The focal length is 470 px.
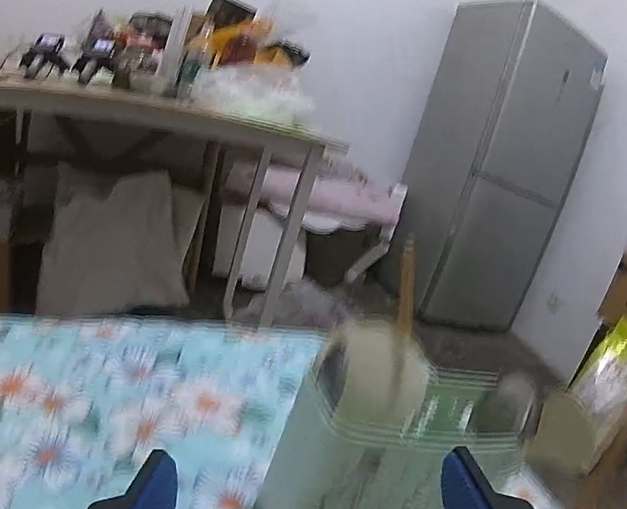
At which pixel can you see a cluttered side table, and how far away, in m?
(96, 113), 0.864 m

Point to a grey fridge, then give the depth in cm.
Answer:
[505, 159], 195.0 cm

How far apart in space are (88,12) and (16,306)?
1394mm

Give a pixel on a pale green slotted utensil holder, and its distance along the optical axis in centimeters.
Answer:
(361, 464), 22.7 centimeters

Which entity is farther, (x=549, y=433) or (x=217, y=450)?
(x=217, y=450)

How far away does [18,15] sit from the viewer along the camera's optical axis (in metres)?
1.662

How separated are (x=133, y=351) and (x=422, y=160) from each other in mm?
2140

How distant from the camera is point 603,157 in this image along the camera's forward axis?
203.0cm

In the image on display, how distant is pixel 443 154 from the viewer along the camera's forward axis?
219.7cm

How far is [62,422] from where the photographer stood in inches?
12.65

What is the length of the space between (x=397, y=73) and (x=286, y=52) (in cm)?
68.1

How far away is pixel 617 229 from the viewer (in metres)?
1.908

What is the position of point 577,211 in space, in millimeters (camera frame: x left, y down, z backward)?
(-1354, -276, -2150)

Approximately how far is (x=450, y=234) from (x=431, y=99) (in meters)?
0.796

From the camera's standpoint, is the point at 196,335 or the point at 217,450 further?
the point at 196,335

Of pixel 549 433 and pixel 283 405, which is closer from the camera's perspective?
pixel 549 433

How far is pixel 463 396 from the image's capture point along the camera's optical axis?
12.29 inches

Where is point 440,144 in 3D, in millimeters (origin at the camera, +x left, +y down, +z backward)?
(-620, -560, -2215)

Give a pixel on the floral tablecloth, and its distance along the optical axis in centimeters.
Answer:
(65, 418), 32.5 centimeters

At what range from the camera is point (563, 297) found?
2.147 meters

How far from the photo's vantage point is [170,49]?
1.303 metres
